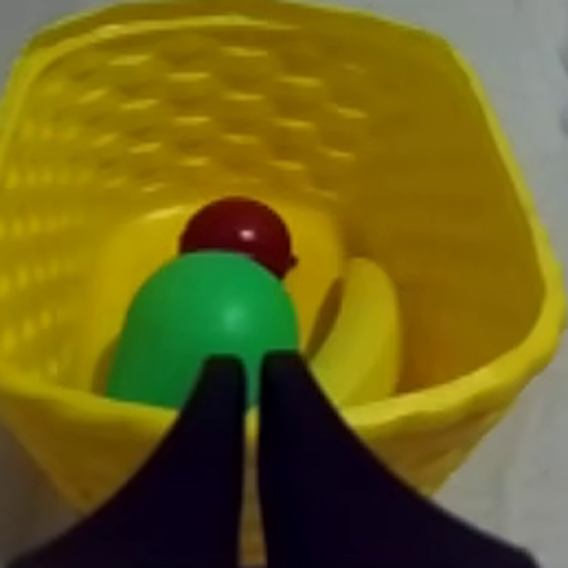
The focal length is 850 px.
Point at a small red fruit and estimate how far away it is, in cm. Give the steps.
Location: (235, 224)
Edge pixels: (190, 219), (290, 244)
Span in pixels = sqrt((290 - 190)**2 + (244 - 219)**2) = 103 px
Real span ~ 4.5 cm
Depth = focal length * real span / span in pixels = 850 * 4.5 / 103 = 37.1 cm
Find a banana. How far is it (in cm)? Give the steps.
Location: (358, 356)
Edge pixels: (330, 332), (400, 332)
Span in pixels = 400 - 330 = 70 px
Real span ~ 2.8 cm
Depth = focal length * real span / span in pixels = 850 * 2.8 / 70 = 34.0 cm
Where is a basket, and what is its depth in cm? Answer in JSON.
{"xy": [189, 101], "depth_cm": 41.3}
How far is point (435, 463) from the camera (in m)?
0.236
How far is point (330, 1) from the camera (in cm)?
63.7
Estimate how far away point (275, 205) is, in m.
0.436
